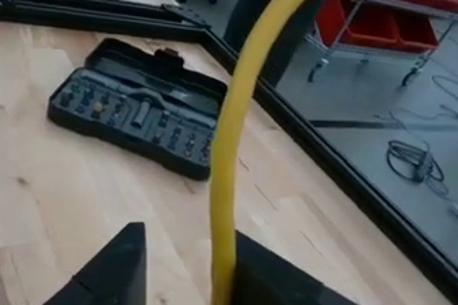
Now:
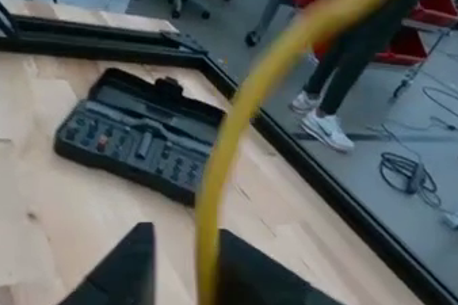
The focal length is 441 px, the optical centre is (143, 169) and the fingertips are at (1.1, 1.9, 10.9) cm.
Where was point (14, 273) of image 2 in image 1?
[0, 235]
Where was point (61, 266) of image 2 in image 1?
[50, 230]
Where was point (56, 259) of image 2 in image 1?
[45, 222]
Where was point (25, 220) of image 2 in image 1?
[14, 185]
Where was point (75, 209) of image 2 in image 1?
[67, 175]
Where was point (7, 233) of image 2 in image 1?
out of view
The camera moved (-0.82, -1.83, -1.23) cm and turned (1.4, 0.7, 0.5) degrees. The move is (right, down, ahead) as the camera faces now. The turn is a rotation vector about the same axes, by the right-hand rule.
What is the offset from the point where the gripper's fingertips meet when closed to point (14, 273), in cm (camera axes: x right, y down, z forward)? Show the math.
Match in image 1: (0, 235)
Lens distortion: small
Corrected for the turn = (0, 235) rotated by (-1.4, -0.7, -0.5) degrees = (-6, 248)
Disparity in y = 248 - 273 = -25 px
Pixels from centre = 248 - 169 = 79 px
Depth = (focal length * move down - pixels from centre * move ahead) / disparity = (441 * (-1.83) - 79 * (-1.23)) / (-25) = (-807.03 - (-97.17)) / (-25) = -709.86 / (-25) = 28.4 cm
Right of the camera = (x - centre x) * depth / focal length = (14 - 143) * 28.4 / 441 = -8.3 cm
Down from the camera = (y - centre y) * depth / focal length = (273 - 169) * 28.4 / 441 = 6.7 cm
Offset = (right, down, depth) - fingertips = (-8.3, 6.7, 28.4) - (1.1, 1.9, 10.9) = (-9.4, 4.8, 17.5) cm
Is that point where the fingertips would close? no
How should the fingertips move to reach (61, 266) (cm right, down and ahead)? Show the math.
Match in image 1: (50, 230)
Lens distortion: small
Corrected for the turn = (50, 230) rotated by (-1.4, -0.7, -0.5) degrees = (45, 242)
Disparity in y = 242 - 266 = -24 px
Pixels from centre = 242 - 169 = 73 px
Depth = (focal length * move down - pixels from centre * move ahead) / disparity = (441 * (-1.83) - 73 * (-1.23)) / (-24) = (-807.03 - (-89.79)) / (-24) = -717.24 / (-24) = 29.9 cm
Right of the camera = (x - centre x) * depth / focal length = (61 - 143) * 29.9 / 441 = -5.6 cm
Down from the camera = (y - centre y) * depth / focal length = (266 - 169) * 29.9 / 441 = 6.6 cm
Offset = (right, down, depth) - fingertips = (-5.6, 6.6, 29.9) - (1.1, 1.9, 10.9) = (-6.7, 4.7, 19.0) cm
Is that point where the fingertips would close? no
